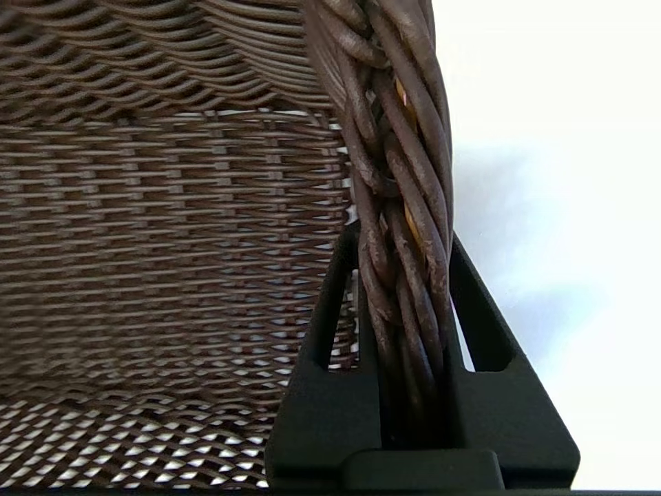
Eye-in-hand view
- viewer distance to the spot at x=622, y=344: 25.8 cm.
- viewer distance to the spot at x=105, y=207: 21.5 cm.
- viewer distance to the spot at x=303, y=158: 21.5 cm.
- viewer distance to the spot at x=16, y=254: 21.8 cm.
- viewer distance to the spot at x=221, y=260: 22.2 cm.
